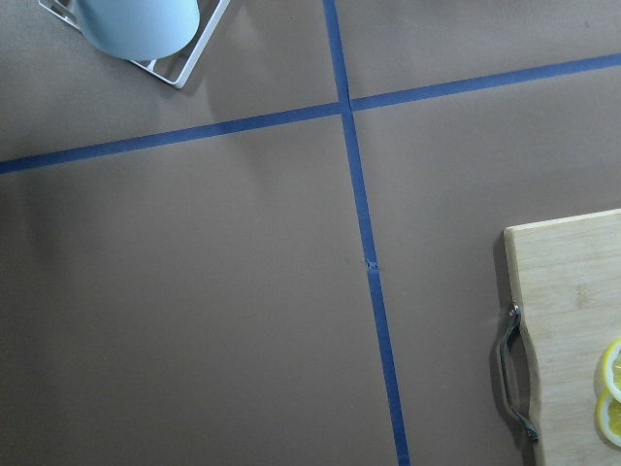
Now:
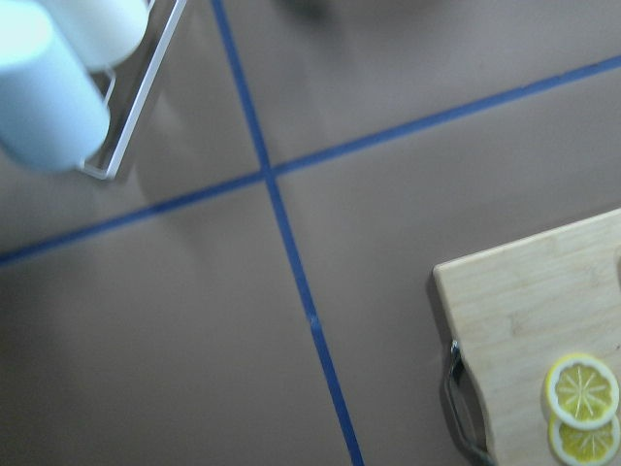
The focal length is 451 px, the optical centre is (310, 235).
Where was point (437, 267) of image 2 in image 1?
[510, 228]
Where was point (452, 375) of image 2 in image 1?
[507, 339]
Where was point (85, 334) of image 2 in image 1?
[133, 248]
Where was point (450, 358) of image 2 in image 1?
[508, 322]
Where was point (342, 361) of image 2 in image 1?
[395, 311]
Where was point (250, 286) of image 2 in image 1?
[311, 222]
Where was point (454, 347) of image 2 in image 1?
[514, 311]
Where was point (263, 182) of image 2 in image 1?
[339, 114]
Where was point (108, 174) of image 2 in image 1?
[176, 84]
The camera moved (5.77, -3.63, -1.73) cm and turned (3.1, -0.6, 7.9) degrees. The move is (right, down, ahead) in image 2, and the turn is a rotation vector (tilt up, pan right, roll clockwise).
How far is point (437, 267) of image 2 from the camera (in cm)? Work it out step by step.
Same point in image 1: (510, 228)
Lens distortion: small
With the camera's turn undone = (510, 228) rotated by (-3.1, 0.6, -7.9) degrees = (514, 224)
Disparity in x = 514 - 437 = 77 px
Pixels from centre = 514 - 310 = 204 px
Depth = (focal length × move right - pixels from centre × move ahead) / disparity = (451 × 5.77 - 204 × (-1.73)) / 77 = (2602.27 - (-352.92)) / 77 = 2955.19 / 77 = 38.4 cm
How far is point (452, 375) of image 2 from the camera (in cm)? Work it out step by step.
Same point in image 1: (507, 339)
Lens distortion: small
With the camera's turn undone = (507, 339) rotated by (-3.1, 0.6, -7.9) degrees = (530, 336)
Disparity in x = 530 - 452 = 78 px
Pixels from centre = 530 - 310 = 220 px
Depth = (focal length × move right - pixels from centre × move ahead) / disparity = (451 × 5.77 - 220 × (-1.73)) / 78 = (2602.27 - (-380.6)) / 78 = 2982.87 / 78 = 38.2 cm
